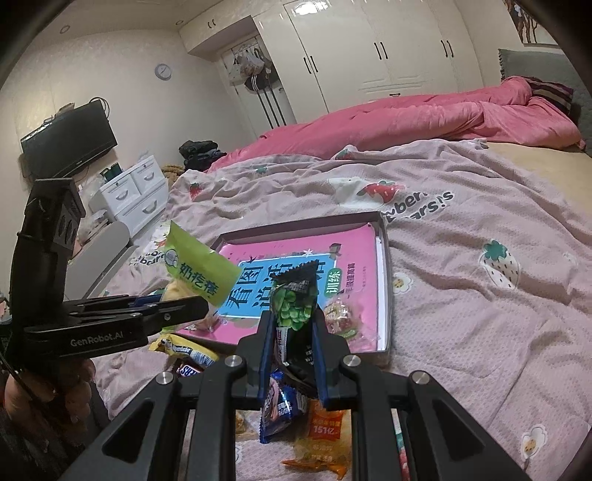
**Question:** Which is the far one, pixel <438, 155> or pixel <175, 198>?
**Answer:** pixel <175, 198>

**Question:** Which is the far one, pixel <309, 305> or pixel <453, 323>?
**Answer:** pixel <453, 323>

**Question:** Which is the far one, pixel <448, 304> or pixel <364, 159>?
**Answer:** pixel <364, 159>

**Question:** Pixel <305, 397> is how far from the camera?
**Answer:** 6.1 inches

